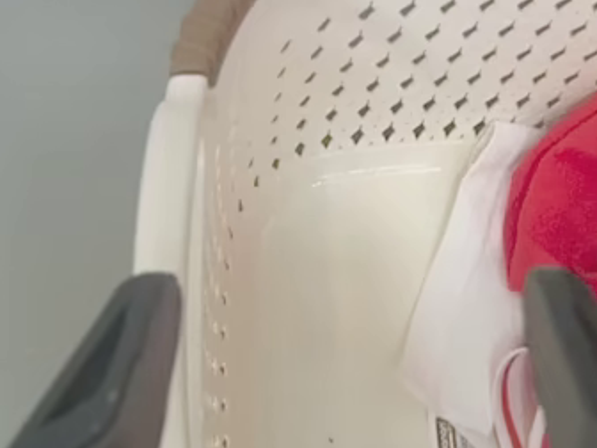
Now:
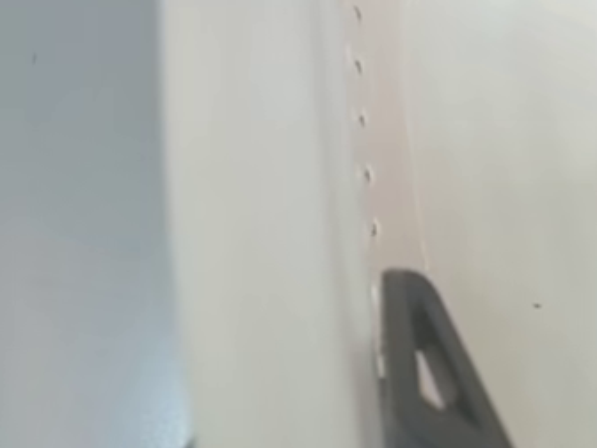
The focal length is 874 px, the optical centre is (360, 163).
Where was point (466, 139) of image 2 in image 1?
[297, 324]
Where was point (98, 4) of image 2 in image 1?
[72, 212]
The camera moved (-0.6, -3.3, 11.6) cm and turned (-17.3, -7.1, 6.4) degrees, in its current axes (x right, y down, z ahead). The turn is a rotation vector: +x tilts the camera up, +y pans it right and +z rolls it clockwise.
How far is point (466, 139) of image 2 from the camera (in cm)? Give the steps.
Match in image 1: (297, 324)
Lens distortion: small
With the camera's turn undone = (297, 324) rotated by (17.3, 7.1, -6.4) degrees = (410, 58)
Disparity in y = 58 − 139 = -81 px
Pixels from centre = 58 − 163 = -105 px
Depth = (focal length × move down − pixels from centre × move ahead) / disparity = (874 × (-3.3) − (-105) × 11.6) / (-81) = (-2884.2 − (-1218)) / (-81) = -1666.2 / (-81) = 20.6 cm
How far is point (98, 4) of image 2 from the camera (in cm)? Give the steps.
Match in image 1: (72, 212)
Lens distortion: small
With the camera's turn undone = (72, 212) rotated by (17.3, 7.1, -6.4) degrees = (175, -27)
Disparity in x = 175 − 98 = 77 px
Pixels from centre = 175 − 360 = -185 px
Depth = (focal length × move right − pixels from centre × move ahead) / disparity = (874 × (-0.6) − (-185) × 11.6) / 77 = (-524.4 − (-2146)) / 77 = 1621.6 / 77 = 21.1 cm
